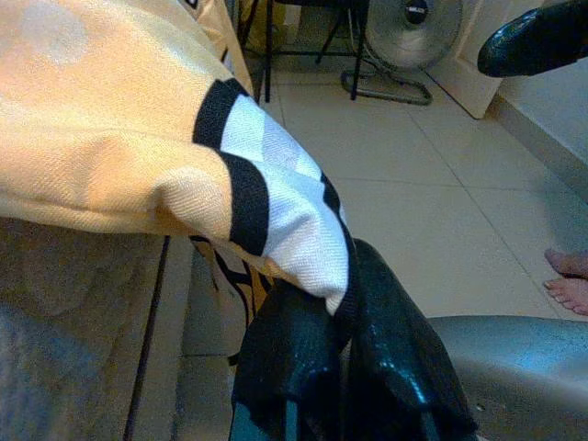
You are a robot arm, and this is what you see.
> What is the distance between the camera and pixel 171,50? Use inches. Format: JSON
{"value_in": 3.4}
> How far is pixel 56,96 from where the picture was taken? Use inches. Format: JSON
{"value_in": 3.2}
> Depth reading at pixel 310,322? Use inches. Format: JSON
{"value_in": 2.5}
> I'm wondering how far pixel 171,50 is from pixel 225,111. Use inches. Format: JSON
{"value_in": 0.8}
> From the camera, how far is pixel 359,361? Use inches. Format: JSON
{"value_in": 2.4}
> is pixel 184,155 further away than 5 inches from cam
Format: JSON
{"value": false}
